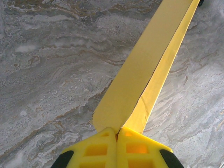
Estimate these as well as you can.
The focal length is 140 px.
**Question:** Please tell me the depth of the spot at pixel <116, 41> as seen from the camera.
A. 467mm
B. 274mm
**Answer:** B

**Question:** The spot at pixel <122, 15> and the folded sheet seen at <147, 63>: which is further from the camera?
A. the spot at pixel <122, 15>
B. the folded sheet seen at <147, 63>
**Answer:** A

**Question:** What's the distance to the spot at pixel <112, 48> from the camera position?
A. 580mm
B. 271mm
**Answer:** B

**Question:** What's the camera depth reading for the spot at pixel <118, 20>?
A. 62mm
B. 102mm
C. 168mm
D. 277mm
**Answer:** D

**Question:** Is the spot at pixel <38, 146> less than 400mm out from the lens?
A. No
B. Yes
**Answer:** B

**Question:** What is the distance between the spot at pixel <38, 146> and the folded sheet seen at <147, 63>, measured point to point?
A. 236mm
B. 29mm
C. 118mm
D. 59mm
**Answer:** A

